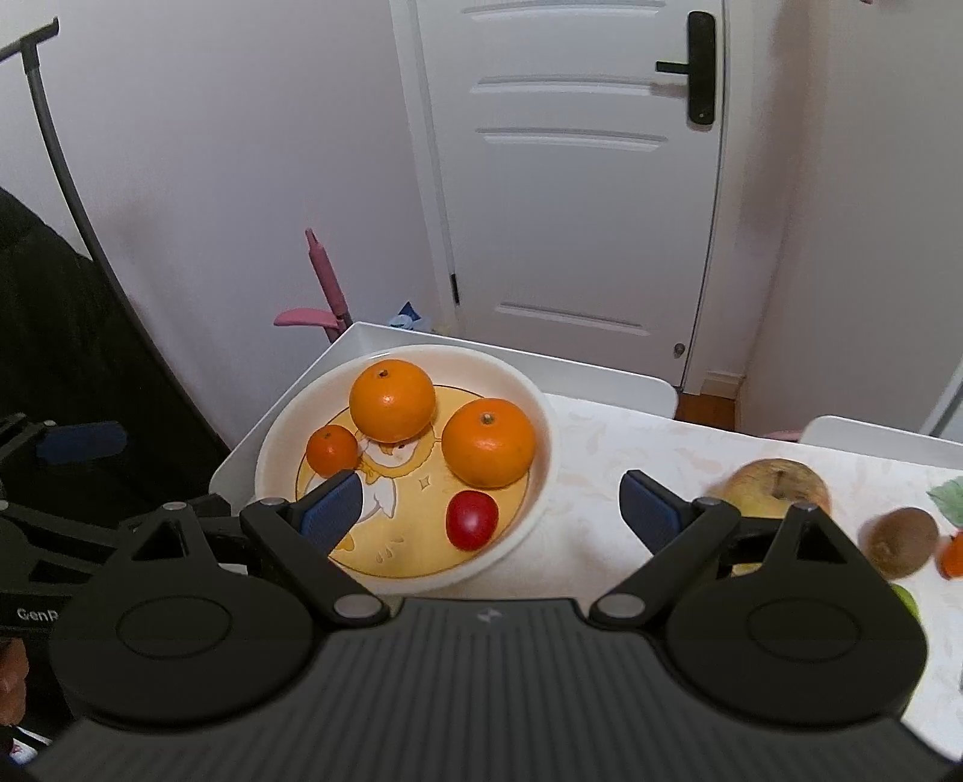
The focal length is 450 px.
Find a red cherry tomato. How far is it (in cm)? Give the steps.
Location: (473, 511)
Opposite edges: (446, 520), (497, 520)
Apparent span = 497 - 446 = 51 px
True span ≈ 2.9 cm
Distance from the camera = focal length * true span / apparent span = 450 * 2.9 / 51 = 25.6 cm
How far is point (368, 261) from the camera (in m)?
1.124
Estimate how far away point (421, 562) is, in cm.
24.7
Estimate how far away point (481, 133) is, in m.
1.085
